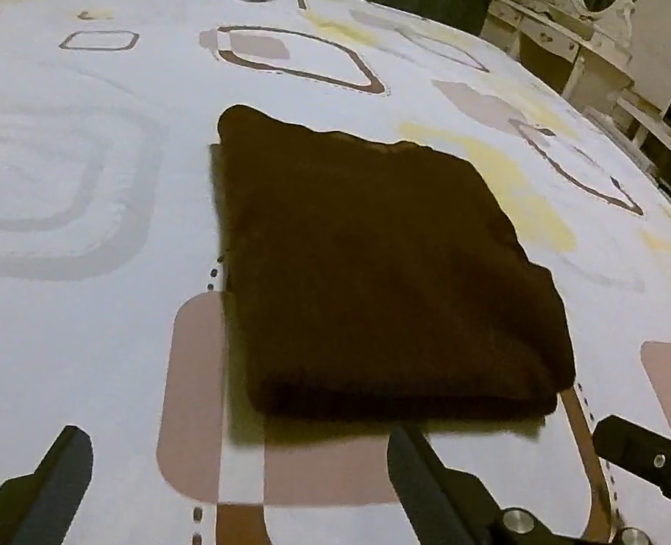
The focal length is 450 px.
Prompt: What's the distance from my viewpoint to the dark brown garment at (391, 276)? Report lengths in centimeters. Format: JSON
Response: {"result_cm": 24.9}

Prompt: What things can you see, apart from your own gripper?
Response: Folded cloth, bed sheet, pale furniture

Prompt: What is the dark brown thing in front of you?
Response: It is a folded piece of soft dark brown fabric.

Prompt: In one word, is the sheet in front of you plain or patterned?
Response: Patterned

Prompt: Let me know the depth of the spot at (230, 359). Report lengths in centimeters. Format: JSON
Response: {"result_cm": 22.1}

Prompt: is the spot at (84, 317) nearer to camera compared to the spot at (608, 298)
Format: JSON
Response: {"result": true}

